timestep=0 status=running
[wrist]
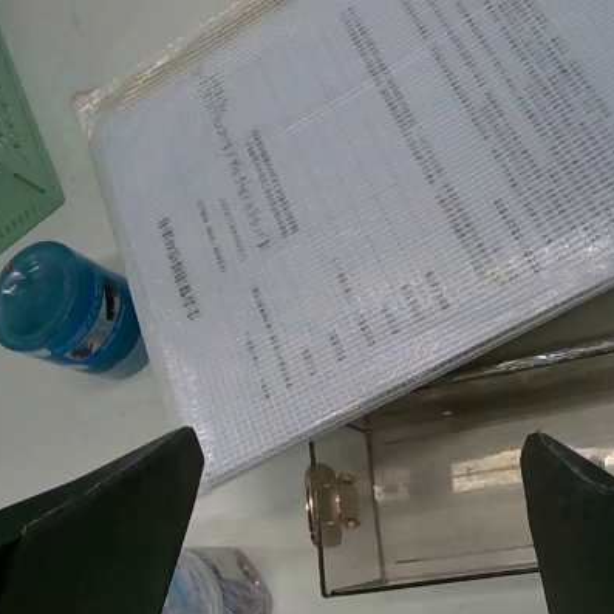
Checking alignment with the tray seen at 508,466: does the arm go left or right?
right

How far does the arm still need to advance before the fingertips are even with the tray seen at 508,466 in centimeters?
7.0 cm

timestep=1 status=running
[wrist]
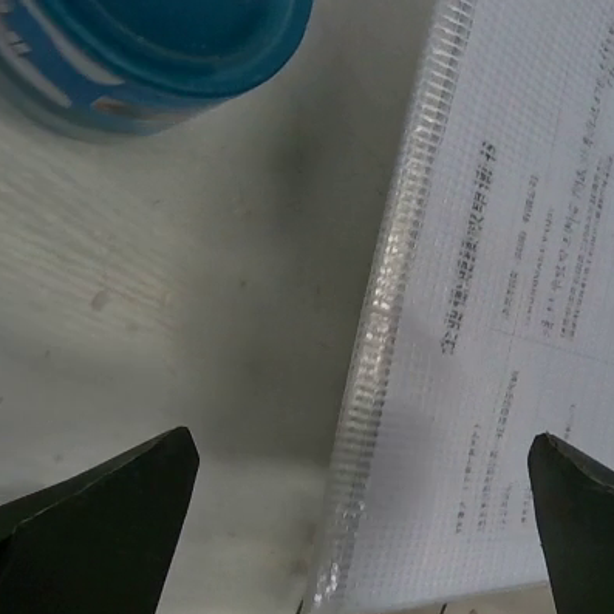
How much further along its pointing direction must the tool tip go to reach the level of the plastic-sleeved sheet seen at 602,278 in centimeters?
8.5 cm

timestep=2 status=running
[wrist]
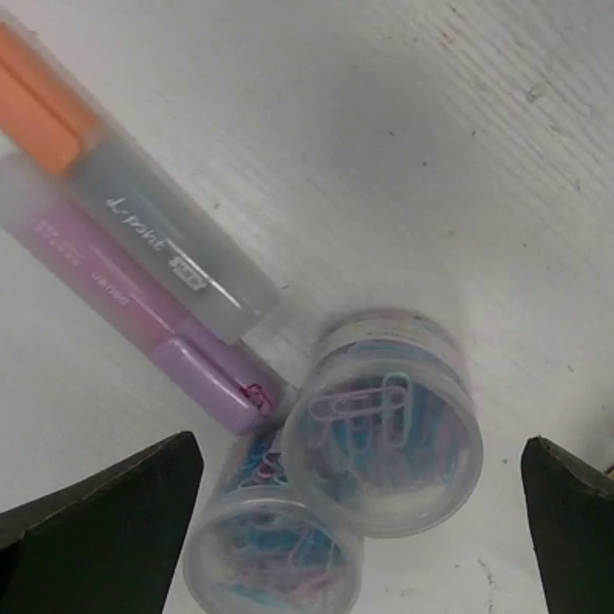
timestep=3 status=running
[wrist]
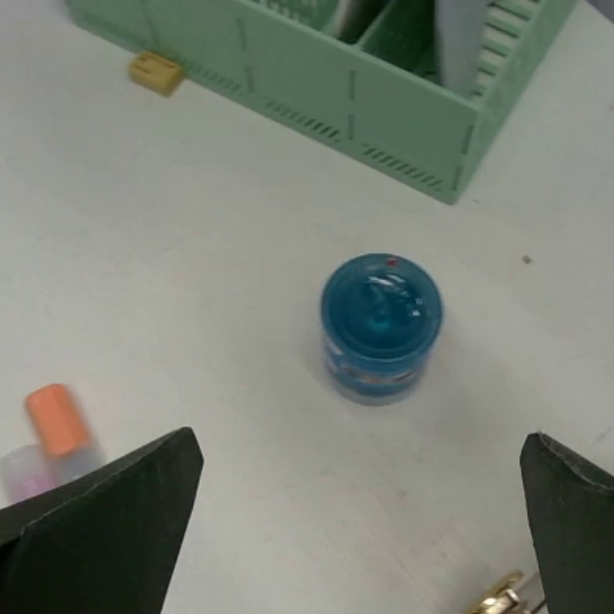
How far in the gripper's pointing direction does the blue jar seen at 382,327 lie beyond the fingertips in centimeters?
13.6 cm

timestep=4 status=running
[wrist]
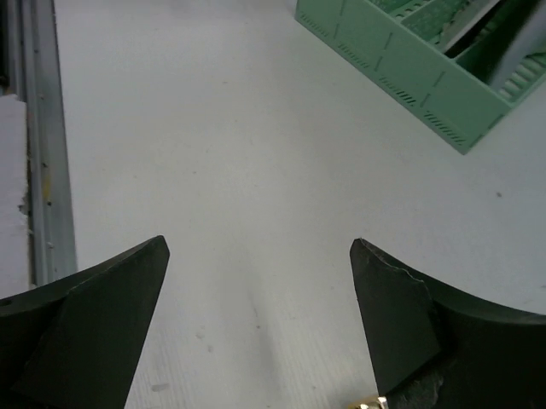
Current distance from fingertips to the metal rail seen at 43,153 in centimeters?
36.0 cm

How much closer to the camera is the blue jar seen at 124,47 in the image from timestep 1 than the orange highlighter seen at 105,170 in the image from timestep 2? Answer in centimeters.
6.8 cm

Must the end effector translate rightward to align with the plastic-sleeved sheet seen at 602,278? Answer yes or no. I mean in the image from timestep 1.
yes

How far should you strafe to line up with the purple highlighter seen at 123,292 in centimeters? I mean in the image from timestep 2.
left 8.1 cm

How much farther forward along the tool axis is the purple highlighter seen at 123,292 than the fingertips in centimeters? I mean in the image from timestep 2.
6.7 cm

